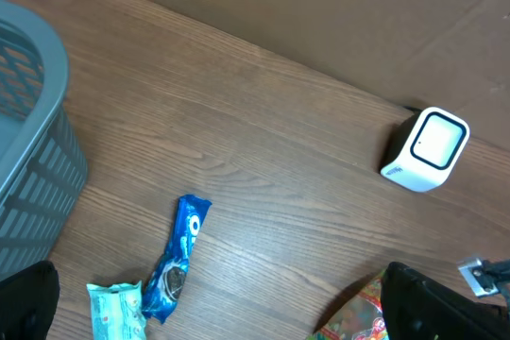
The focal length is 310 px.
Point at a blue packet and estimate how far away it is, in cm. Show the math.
Location: (164, 286)
Edge pixels: (153, 316), (198, 197)
Apparent size = sqrt((198 - 153)^2 + (316 - 197)^2) = 127 px
Actual size: about 18.1 cm
Distance from the camera = focal length * actual size / apparent size = 310 * 18.1 / 127 = 44.2 cm
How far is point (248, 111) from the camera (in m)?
0.564
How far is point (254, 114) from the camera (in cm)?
56.4
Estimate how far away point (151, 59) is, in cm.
57.0
